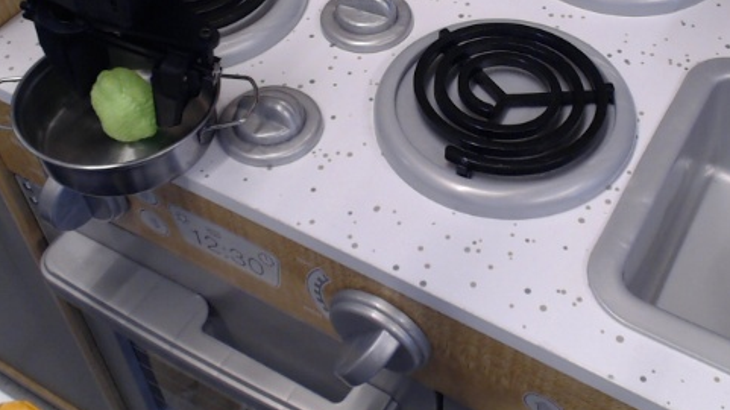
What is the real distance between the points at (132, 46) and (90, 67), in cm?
5.3
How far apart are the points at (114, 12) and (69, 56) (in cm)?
5.7
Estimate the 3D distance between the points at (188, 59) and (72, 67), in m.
0.070
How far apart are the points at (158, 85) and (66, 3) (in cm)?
5.5
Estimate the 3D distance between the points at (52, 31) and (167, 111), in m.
0.064
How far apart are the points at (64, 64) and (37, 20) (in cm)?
2.6
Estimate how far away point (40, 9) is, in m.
0.433
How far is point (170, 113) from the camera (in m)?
0.446
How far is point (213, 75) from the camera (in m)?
0.431
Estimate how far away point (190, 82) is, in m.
0.439
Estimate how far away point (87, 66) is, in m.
0.468
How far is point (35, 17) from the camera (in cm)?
43.1
